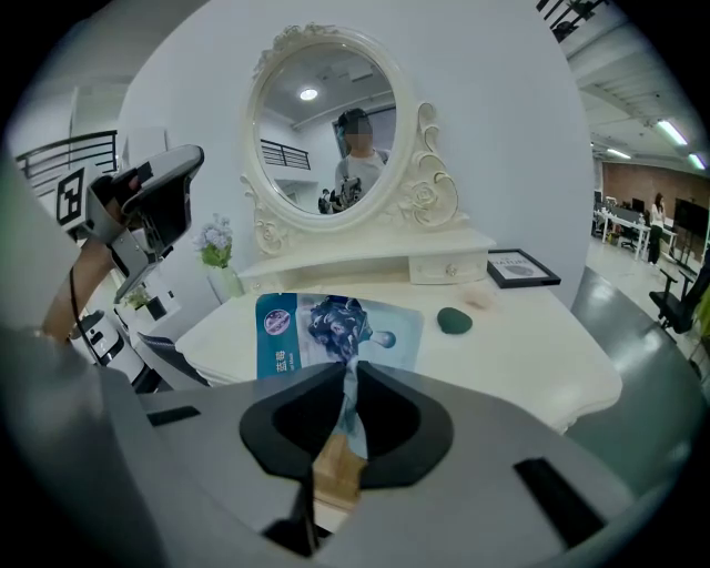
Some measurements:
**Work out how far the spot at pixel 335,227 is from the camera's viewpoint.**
46.7 centimetres

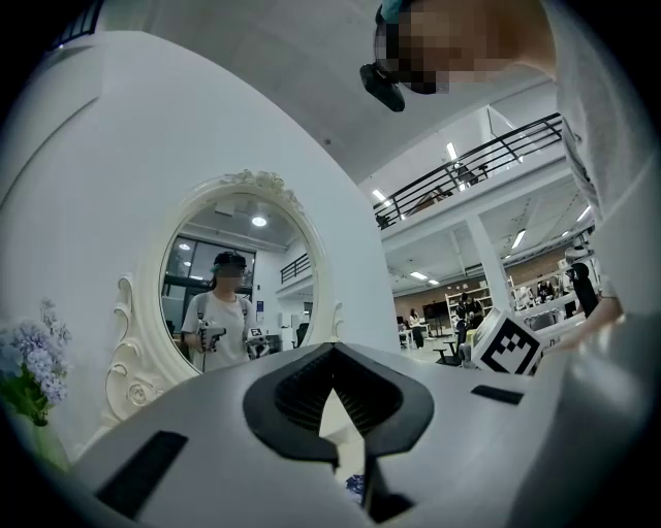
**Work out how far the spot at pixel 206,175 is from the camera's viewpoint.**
34.4 centimetres

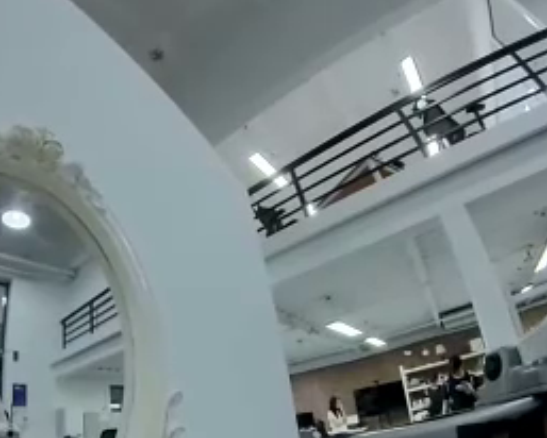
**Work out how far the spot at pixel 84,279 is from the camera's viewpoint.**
51.3 centimetres

